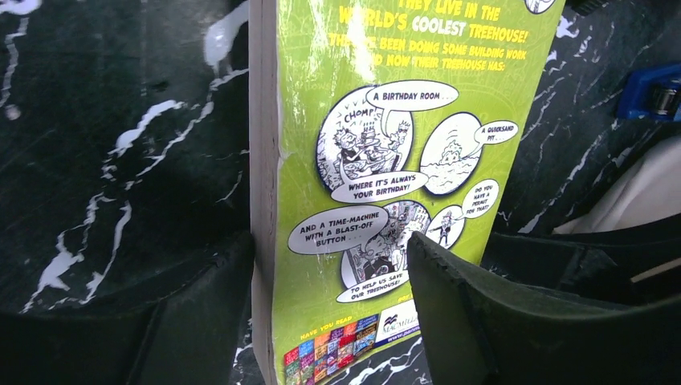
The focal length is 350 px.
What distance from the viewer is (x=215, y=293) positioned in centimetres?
10.1

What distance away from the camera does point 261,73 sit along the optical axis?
0.108 meters

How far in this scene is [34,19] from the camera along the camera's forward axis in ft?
0.297

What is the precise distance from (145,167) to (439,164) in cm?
11.3

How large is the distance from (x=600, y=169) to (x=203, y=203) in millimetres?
295

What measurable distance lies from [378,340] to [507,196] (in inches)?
5.01

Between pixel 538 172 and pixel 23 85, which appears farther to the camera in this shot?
pixel 538 172

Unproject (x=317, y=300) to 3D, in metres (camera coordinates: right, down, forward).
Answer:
(-0.007, 0.043, 0.143)

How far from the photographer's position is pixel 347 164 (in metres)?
0.122

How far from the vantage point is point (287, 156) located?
0.110 m

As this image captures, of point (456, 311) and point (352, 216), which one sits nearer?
point (456, 311)

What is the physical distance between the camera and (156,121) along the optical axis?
11.4 centimetres

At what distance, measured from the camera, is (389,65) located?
11.4 cm

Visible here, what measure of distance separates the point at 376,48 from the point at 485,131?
71mm

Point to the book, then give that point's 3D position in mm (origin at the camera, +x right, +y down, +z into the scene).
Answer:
[377, 184], at (17, -4, 134)

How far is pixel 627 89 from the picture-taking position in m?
0.235

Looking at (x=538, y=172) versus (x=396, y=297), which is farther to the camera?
(x=538, y=172)

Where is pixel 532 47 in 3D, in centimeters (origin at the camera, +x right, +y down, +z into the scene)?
(8.4, -6.3, 14.5)
